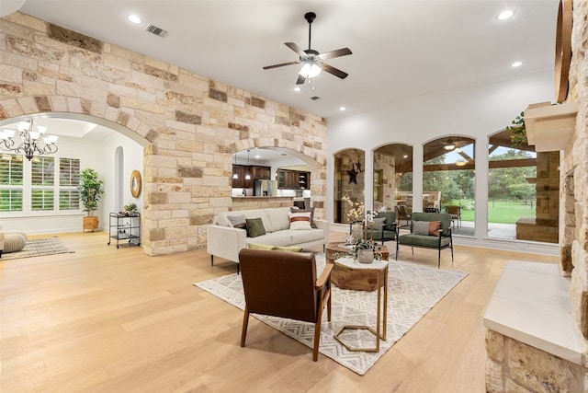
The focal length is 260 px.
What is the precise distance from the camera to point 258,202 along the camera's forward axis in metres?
7.08

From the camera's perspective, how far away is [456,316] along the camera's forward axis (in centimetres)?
269

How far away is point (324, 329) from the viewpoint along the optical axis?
240cm

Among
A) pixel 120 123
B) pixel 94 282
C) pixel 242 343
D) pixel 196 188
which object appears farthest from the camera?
pixel 196 188

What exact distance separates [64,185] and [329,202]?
27.5 ft

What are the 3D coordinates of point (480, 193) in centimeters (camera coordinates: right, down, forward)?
(417, -6, 592)

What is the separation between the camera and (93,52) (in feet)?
13.8

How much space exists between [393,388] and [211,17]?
4.58m

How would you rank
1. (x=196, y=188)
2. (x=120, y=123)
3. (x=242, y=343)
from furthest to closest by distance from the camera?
(x=196, y=188) > (x=120, y=123) > (x=242, y=343)

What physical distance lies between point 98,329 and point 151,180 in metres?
3.02

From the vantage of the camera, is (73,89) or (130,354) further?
(73,89)

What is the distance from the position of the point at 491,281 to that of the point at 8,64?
7219mm

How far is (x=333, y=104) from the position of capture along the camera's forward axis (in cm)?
729

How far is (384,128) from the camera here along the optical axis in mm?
7434

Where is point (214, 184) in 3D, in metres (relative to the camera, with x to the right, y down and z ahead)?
(-1.74, -0.26, 5.78)

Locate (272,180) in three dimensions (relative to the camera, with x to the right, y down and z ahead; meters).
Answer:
(-1.01, -0.73, 12.36)

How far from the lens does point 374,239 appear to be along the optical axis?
534 cm

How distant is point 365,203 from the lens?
25.8 feet

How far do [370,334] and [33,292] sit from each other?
4003 millimetres

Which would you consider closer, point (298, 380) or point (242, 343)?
point (298, 380)

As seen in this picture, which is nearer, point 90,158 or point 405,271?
point 405,271

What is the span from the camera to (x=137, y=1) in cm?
337

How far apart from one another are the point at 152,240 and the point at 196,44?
11.5 feet
